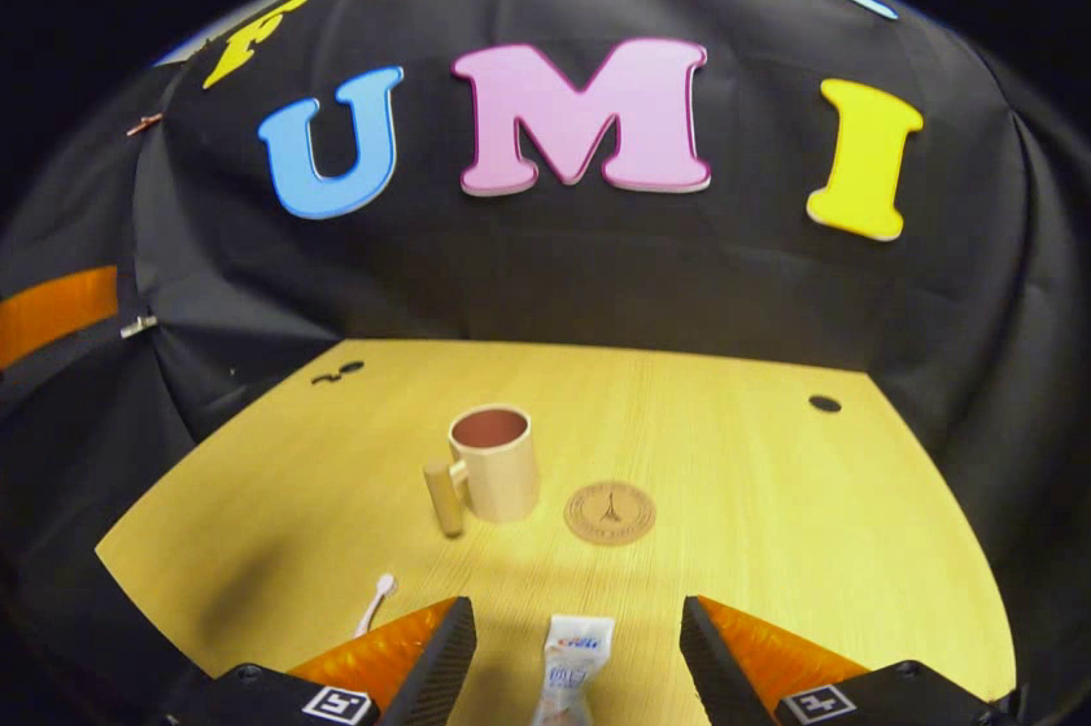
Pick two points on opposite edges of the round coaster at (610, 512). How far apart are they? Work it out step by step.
Physical size: about 8.7 cm
Edge pixels: (564, 513), (655, 513)
Size in pixels = 655 - 564 = 91 px
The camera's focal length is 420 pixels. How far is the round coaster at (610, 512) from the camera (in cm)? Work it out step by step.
Distance = focal length * physical size / size in pixels = 420 * 8.7 / 91 = 40.2 cm
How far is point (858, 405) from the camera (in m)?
0.54
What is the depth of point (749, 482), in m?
0.41
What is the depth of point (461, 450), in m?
0.34
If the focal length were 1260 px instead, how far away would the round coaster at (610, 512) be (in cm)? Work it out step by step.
Distance = focal length * physical size / size in pixels = 1260 * 8.7 / 91 = 120.5 cm
